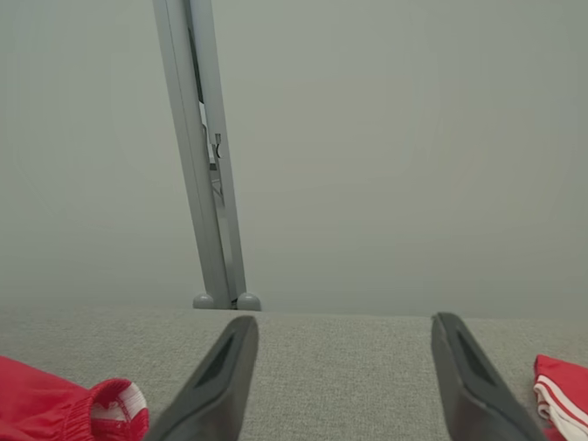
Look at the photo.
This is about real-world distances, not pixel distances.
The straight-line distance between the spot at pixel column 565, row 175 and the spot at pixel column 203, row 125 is 514 mm.
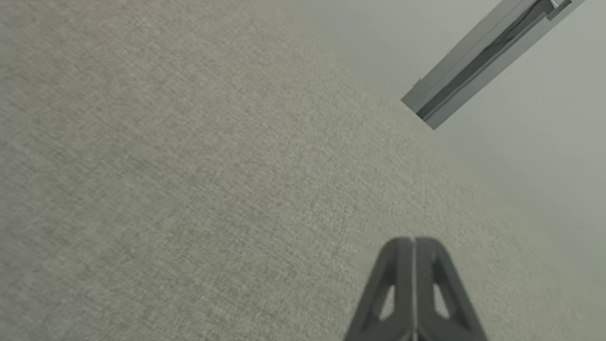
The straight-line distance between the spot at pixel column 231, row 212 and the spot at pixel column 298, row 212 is 35 mm.
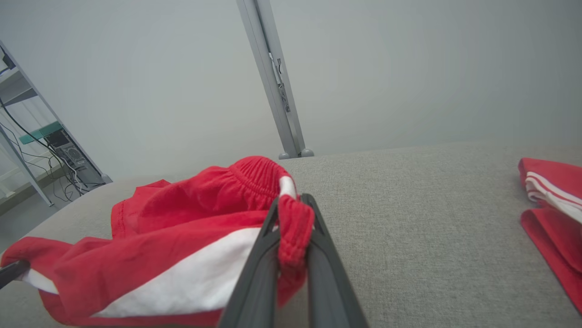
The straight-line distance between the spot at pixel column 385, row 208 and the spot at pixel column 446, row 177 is 90 mm.
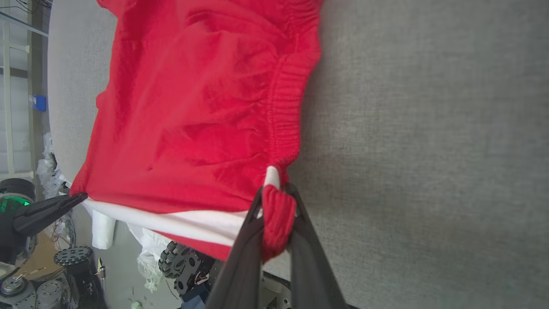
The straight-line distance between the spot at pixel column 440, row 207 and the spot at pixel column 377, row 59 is 81 mm.
